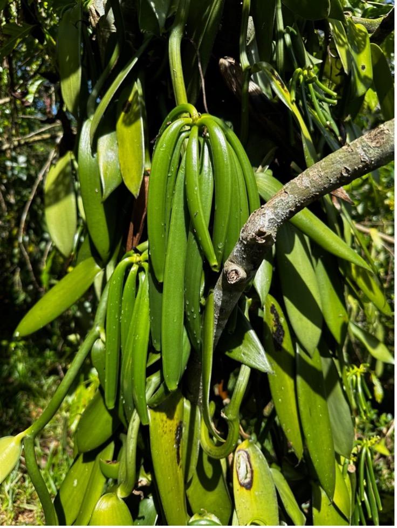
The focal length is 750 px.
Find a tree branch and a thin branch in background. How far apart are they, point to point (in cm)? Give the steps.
Tree branch: pixel (289, 206), depth: about 45.1 cm
Thin branch in background: pixel (26, 211), depth: about 101.2 cm
Difference across the image: about 29.1 cm
Depth difference = 101.2 - 45.1 = 56.1 cm
Straight-line distance = sqrt(difference across the image^2 + depth difference^2) = sqrt(29.1^2 + 56.1^2) = 63.2 cm
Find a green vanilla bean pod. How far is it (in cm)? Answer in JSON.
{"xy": [174, 285], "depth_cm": 51.0}
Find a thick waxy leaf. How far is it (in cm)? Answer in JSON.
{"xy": [282, 372], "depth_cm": 59.2}
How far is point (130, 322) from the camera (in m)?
0.545
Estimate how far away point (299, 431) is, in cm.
58.2
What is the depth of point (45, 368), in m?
1.348
